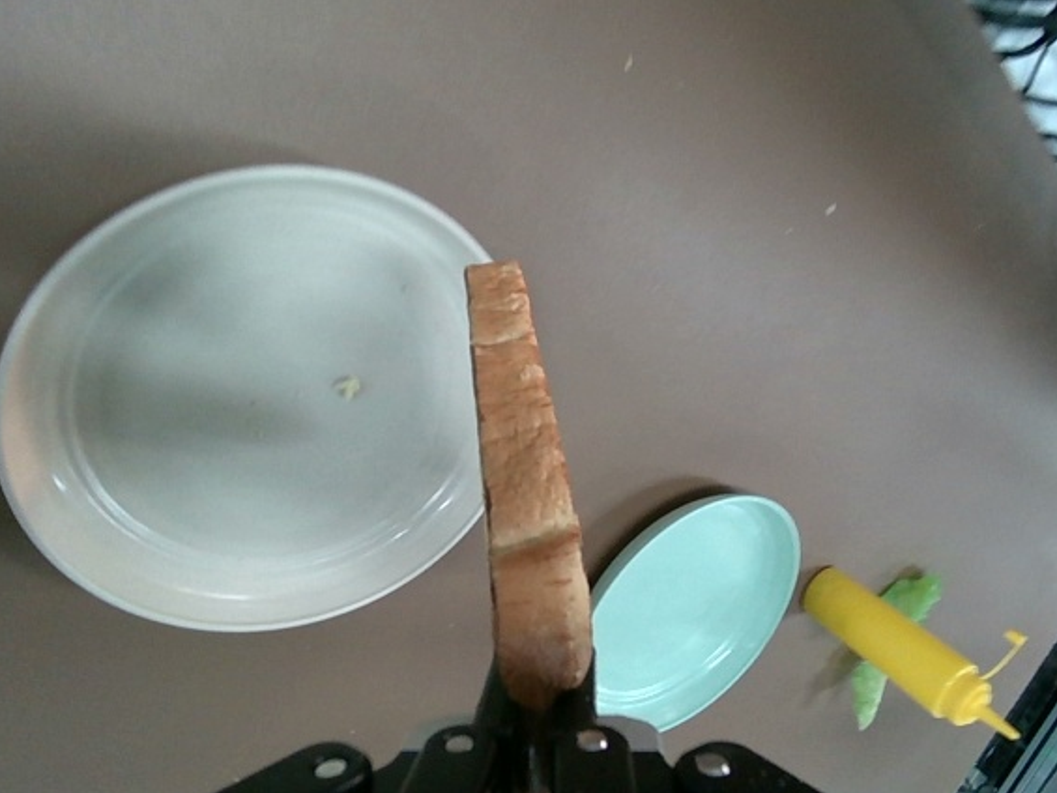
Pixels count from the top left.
The estimated width of the slice @ (528, 496) is 17 mm.
The slice @ (528, 496) and the yellow mustard bottle @ (904, 653) differ in depth, and the closer of them is the slice.
Checking the beige plate @ (189, 406) against the mint green plate @ (702, 610), the farther from the camera turns out to be the mint green plate.
